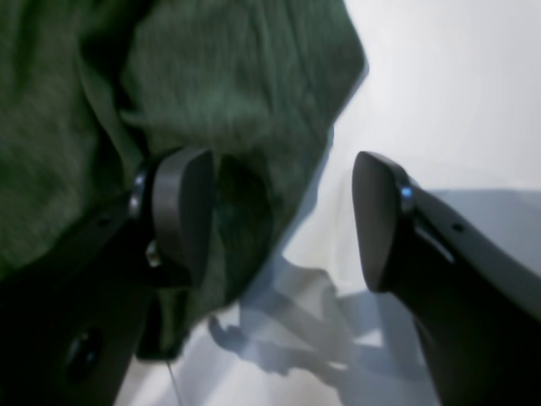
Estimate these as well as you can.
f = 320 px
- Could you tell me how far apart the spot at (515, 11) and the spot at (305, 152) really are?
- 2.8 inches.
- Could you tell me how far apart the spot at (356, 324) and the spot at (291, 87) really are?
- 3.6 inches.
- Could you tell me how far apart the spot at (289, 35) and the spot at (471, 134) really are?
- 2.6 inches.
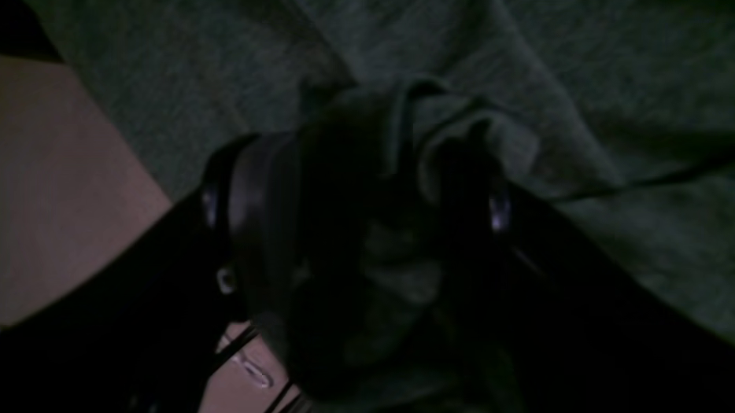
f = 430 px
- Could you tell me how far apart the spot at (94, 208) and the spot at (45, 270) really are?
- 12.6 inches.
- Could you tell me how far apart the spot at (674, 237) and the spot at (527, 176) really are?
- 1.6 inches.
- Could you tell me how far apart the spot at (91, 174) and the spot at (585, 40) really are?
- 51.7 inches.
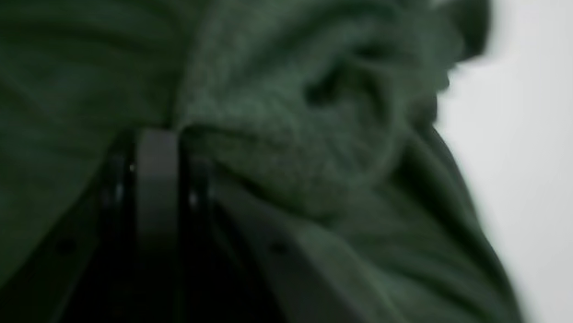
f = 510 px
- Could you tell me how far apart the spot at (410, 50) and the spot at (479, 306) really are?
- 3.9 inches.
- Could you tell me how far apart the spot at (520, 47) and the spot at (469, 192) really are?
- 2.5 inches.
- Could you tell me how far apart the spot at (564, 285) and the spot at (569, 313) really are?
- 0.5 inches.
